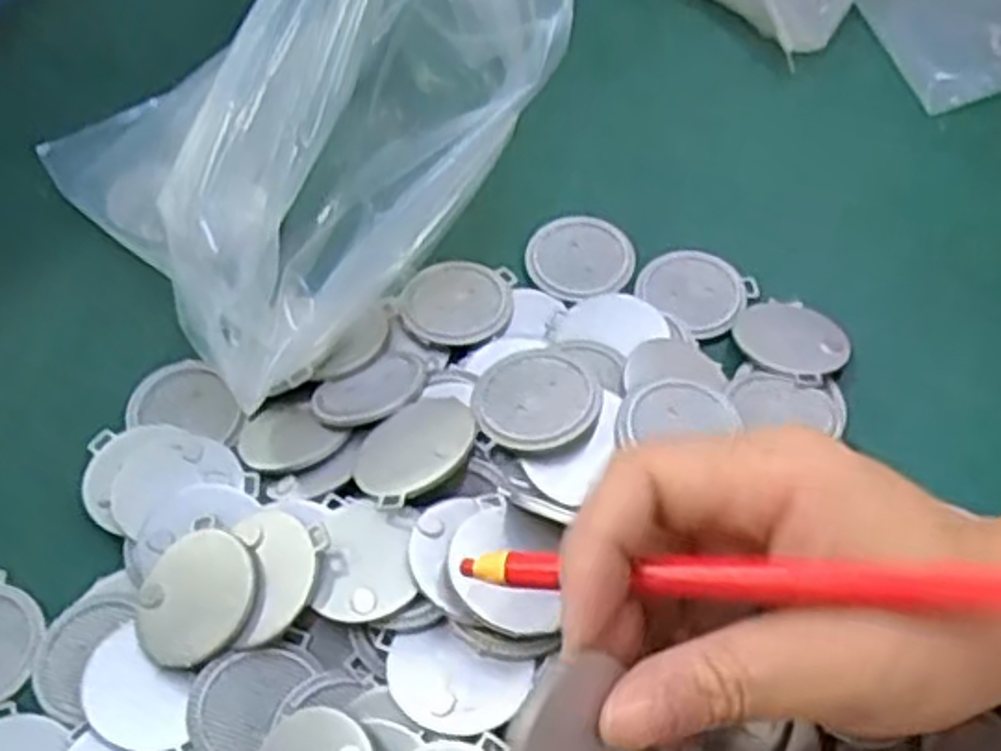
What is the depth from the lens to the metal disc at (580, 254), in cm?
40.0
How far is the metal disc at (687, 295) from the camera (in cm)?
39.0
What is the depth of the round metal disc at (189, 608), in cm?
30.9
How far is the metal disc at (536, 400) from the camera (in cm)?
33.2
